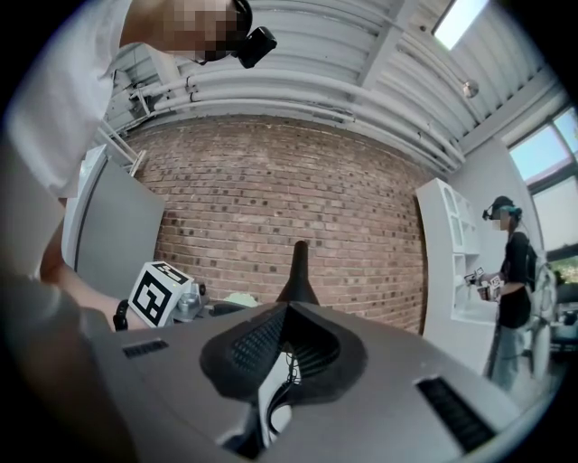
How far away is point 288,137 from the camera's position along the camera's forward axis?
1039 millimetres

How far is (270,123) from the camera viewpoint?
1.067m

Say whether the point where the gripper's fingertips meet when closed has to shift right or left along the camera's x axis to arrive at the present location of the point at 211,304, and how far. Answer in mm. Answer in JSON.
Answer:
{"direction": "left", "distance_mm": 119}

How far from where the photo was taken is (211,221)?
79.9cm

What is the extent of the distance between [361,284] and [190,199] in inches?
51.73

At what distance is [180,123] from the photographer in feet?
3.262

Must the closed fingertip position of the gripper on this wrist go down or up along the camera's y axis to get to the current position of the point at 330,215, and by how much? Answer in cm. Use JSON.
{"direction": "up", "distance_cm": 16.1}

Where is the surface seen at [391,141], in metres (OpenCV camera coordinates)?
(1.194, -1.056, 1.209)

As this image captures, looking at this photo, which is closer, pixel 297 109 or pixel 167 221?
pixel 167 221

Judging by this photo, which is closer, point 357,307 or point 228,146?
point 357,307

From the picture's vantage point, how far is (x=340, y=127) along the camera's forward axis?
1.180 m

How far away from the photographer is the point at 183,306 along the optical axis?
13.2cm

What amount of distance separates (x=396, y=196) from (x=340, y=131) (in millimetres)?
846

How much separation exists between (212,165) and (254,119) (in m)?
0.632

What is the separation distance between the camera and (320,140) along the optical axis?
1.080m

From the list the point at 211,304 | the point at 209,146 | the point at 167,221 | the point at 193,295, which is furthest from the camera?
the point at 209,146

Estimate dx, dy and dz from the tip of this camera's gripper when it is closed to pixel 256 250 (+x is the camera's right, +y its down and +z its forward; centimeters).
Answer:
(-19.4, 6.3, 68.8)

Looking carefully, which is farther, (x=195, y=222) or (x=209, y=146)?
(x=209, y=146)

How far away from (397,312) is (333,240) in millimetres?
798

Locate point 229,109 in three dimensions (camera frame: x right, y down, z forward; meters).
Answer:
(-0.602, -1.221, 1.035)

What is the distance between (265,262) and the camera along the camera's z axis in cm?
78.7

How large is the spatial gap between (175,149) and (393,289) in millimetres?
2155

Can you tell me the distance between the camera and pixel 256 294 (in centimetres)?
73.7

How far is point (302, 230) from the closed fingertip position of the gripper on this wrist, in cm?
76.2

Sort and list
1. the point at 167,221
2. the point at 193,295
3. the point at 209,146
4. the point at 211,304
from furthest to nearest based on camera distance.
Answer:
1. the point at 209,146
2. the point at 167,221
3. the point at 211,304
4. the point at 193,295

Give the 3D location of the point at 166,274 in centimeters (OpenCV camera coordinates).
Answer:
(-16.3, 5.7, 13.9)

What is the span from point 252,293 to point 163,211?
2.798 ft
